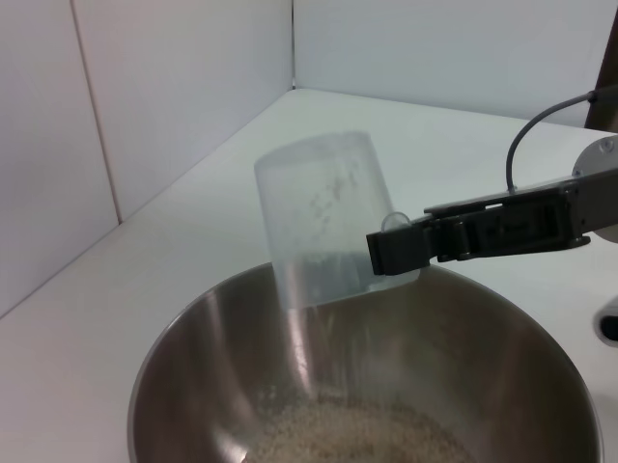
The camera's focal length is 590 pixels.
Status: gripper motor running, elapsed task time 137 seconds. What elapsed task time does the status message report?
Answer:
The reported elapsed task time is 137 seconds.
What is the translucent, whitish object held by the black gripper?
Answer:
It is a translucent plastic cup.
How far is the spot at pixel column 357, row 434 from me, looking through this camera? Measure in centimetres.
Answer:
36.4
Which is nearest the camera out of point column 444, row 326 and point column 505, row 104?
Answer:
point column 444, row 326
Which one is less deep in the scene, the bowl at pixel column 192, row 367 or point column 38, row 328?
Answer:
bowl at pixel column 192, row 367
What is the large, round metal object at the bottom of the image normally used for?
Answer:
It is normally used for holding or mixing food and ingredients.
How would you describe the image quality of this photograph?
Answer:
Slightly soft and grainy.
